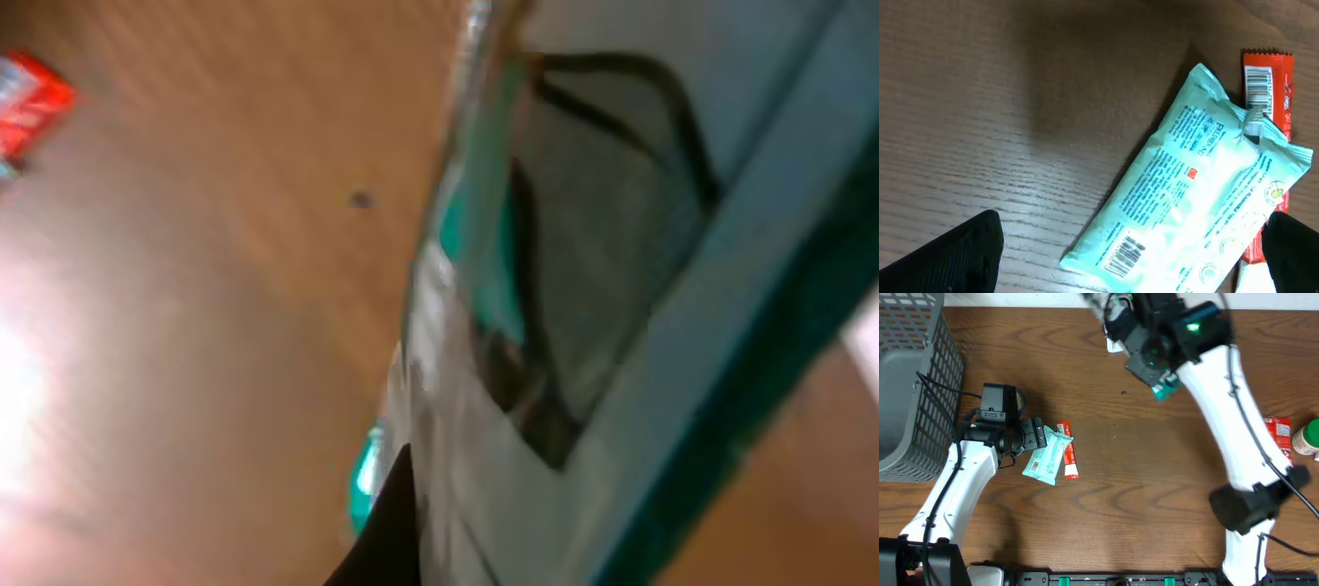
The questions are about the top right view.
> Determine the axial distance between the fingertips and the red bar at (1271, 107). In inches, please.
3.6 in
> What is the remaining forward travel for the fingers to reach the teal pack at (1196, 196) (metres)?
0.058 m
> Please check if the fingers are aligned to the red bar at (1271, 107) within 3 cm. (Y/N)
N
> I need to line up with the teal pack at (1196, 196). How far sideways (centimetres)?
3.4 cm right
